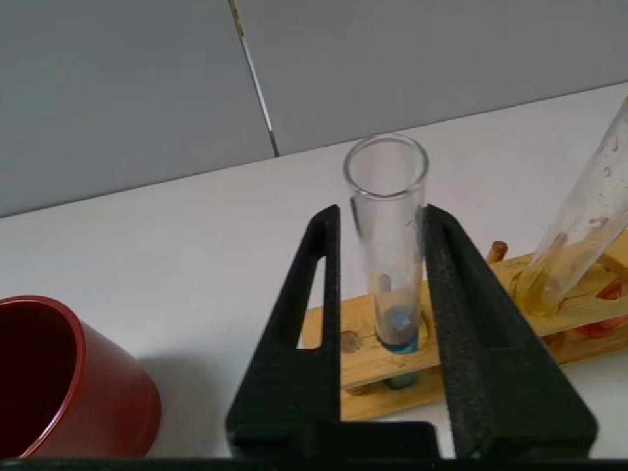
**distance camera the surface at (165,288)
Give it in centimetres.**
31.1 cm

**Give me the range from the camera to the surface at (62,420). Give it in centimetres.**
17.5 cm

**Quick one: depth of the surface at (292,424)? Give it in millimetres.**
68 mm

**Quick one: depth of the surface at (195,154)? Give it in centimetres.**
35.1 cm

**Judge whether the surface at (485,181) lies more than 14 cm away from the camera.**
Yes

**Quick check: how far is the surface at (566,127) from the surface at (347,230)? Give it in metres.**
0.210 m

